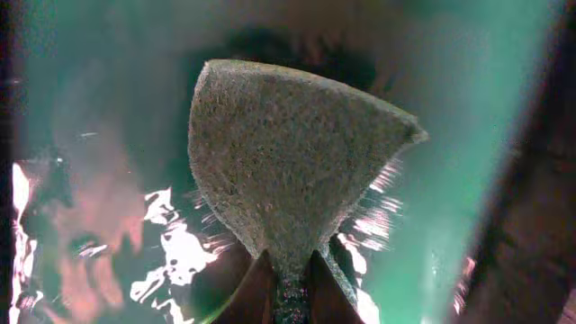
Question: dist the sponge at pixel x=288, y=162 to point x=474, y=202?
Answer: They're about 3.3 inches apart.

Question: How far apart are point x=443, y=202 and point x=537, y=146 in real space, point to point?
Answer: My estimate is 1.4 inches.

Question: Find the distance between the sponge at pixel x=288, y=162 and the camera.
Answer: 3.1 inches or so.

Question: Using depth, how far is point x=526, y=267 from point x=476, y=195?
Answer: Roughly 1.1 inches.

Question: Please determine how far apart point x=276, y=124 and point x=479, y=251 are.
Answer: About 3.9 inches apart.

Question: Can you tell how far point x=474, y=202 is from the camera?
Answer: That's 4.5 inches.

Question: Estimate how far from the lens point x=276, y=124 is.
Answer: Looks like 3.1 inches.

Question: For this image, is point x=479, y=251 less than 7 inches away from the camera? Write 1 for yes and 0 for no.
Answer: 1

